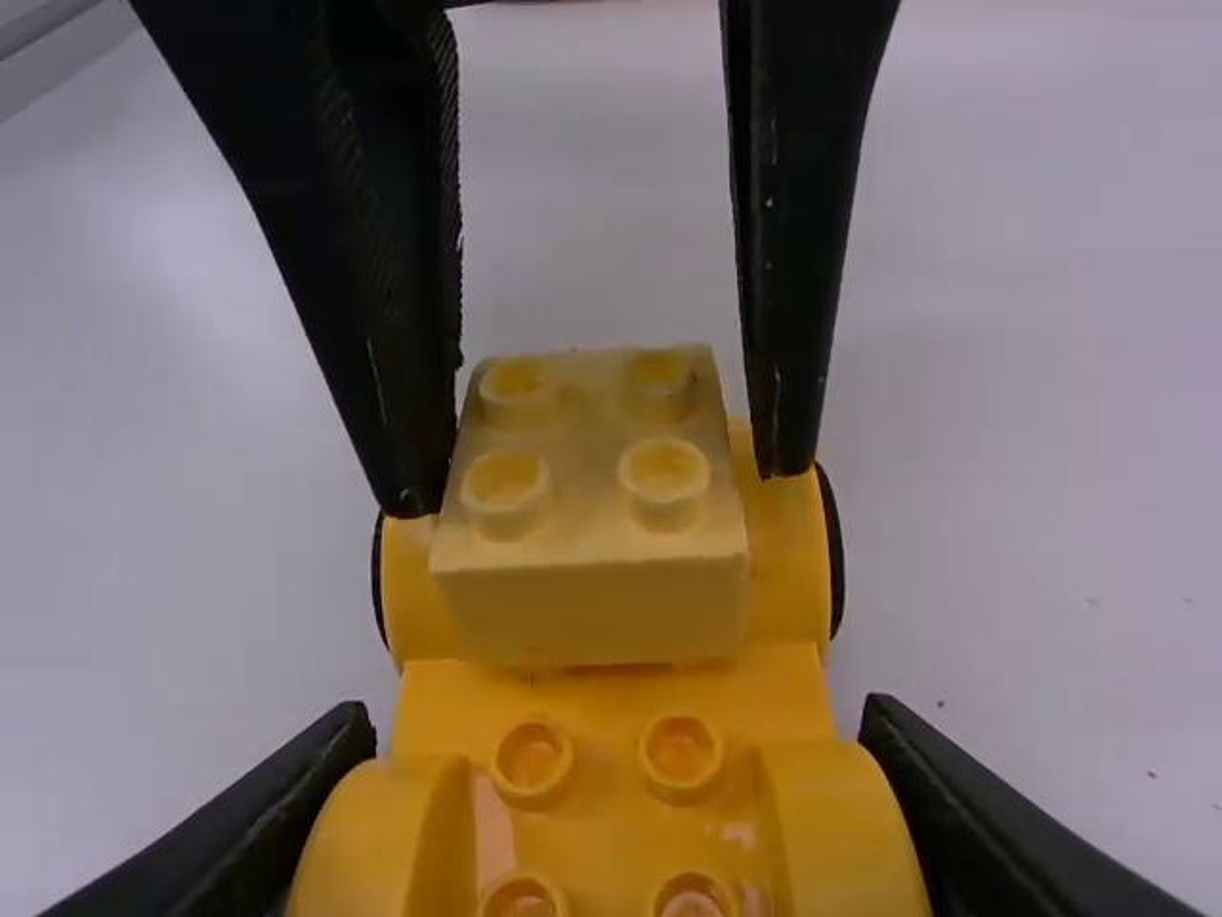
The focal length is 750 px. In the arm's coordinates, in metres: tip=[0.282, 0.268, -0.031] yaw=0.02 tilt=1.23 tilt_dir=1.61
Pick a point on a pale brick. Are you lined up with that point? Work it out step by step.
Pale brick: at (589, 591)
Going straight down, the gripper lands at: (618, 742)
Error right in the picture ≈ -0.002 m
Error up in the picture ≈ 0.005 m
Picture right, in the arm's axes = (cos(yaw), sin(yaw)) = (cos(0.02), sin(0.02)) = (1.000, 0.020)
Picture up, in the arm's axes = (-sin(yaw), cos(yaw)) = (-0.020, 1.000)
Move = error right · picture right + error up · picture up = -0.002 · (1.000, 0.020) + 0.005 · (-0.020, 1.000) = (-0.002, 0.005) m
Goal = tip + move = (0.282, 0.268) + (-0.002, 0.005) = (0.280, 0.273) m
Distance to move = √((-0.002)² + 0.005²) = 0.005 m
Lined up (within 0.02 m)? 0.005 < 0.02, so yes
